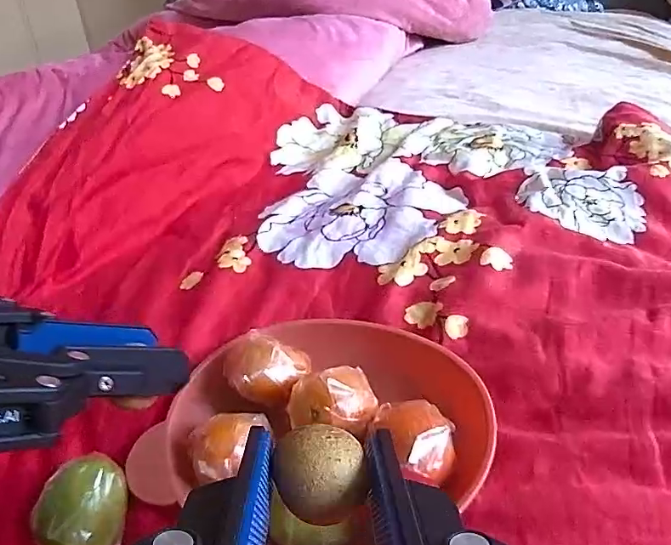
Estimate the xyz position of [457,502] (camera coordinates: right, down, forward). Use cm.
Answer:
(4.7, 8.6, 17.9)

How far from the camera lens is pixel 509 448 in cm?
21.0

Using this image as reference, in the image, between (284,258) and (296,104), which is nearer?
(284,258)

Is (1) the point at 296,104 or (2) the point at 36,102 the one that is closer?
(2) the point at 36,102

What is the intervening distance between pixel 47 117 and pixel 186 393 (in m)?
0.346

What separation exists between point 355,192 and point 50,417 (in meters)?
0.325

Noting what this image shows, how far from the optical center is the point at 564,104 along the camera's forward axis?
2.032 ft

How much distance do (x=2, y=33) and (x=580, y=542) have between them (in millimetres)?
2794

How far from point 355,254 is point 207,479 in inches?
7.23

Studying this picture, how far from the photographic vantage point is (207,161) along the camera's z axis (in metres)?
0.462

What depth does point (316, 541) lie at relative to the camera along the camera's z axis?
0.178 meters

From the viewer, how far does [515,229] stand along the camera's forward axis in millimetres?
324

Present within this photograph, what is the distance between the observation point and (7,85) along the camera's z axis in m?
0.445

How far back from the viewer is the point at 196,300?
32.3cm

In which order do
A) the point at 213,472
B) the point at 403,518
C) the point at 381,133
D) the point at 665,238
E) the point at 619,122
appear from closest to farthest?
1. the point at 403,518
2. the point at 213,472
3. the point at 665,238
4. the point at 619,122
5. the point at 381,133

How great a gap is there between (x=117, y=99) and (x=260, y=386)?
33.4 centimetres

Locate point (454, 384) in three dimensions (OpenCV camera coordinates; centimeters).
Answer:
(5.5, 5.1, 23.1)

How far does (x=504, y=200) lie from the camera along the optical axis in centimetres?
37.9

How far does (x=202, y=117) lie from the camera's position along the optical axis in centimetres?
45.9

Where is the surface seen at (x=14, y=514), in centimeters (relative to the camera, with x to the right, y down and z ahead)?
(-16.4, 12.1, 20.9)

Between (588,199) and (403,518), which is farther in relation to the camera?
(588,199)

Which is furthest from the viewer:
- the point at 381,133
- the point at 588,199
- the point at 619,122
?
the point at 381,133

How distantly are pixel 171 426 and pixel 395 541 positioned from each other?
0.187 m
